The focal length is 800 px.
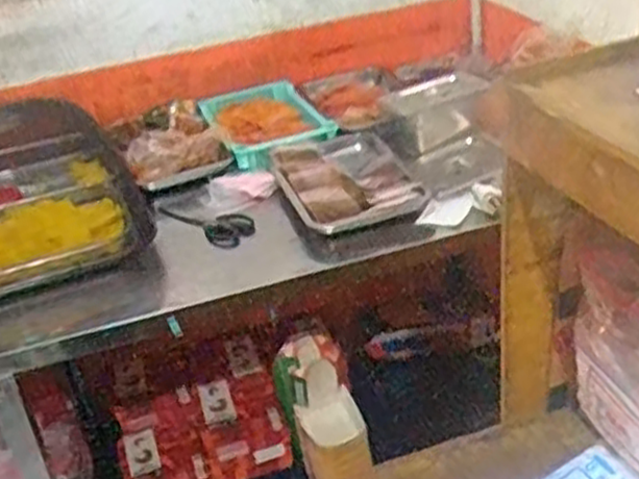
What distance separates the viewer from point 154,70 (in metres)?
1.583

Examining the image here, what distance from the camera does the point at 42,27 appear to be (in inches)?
56.07

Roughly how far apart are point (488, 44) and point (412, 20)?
0.182 metres

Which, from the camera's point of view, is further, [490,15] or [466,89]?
[490,15]

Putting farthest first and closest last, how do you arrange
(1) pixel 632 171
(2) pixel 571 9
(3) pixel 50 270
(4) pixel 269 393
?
(4) pixel 269 393, (2) pixel 571 9, (3) pixel 50 270, (1) pixel 632 171

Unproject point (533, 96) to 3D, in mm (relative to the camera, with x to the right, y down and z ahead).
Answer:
(169, -113, 635)

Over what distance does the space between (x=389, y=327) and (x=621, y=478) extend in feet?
2.805

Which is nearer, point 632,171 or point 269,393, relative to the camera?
point 632,171

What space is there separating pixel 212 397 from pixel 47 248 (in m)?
0.647

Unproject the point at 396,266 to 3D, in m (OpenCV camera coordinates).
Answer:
(0.122, 0.042, 1.266)

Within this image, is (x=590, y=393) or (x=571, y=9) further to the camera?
(x=571, y=9)

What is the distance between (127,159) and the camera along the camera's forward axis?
134.2 cm

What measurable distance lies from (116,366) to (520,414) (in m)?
0.887

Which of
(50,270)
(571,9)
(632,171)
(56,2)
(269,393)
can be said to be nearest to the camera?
(632,171)

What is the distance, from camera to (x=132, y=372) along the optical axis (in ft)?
5.165

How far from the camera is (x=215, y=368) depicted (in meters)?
1.671

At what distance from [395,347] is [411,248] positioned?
0.475m

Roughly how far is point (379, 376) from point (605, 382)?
914 mm

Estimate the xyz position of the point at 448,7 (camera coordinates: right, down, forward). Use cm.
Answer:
(25.9, -46.5, 160.3)

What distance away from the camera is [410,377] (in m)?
1.617

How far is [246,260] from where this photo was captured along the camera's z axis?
119.9cm

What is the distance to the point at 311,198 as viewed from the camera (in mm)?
1199

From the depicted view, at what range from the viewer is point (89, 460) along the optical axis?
4.932ft
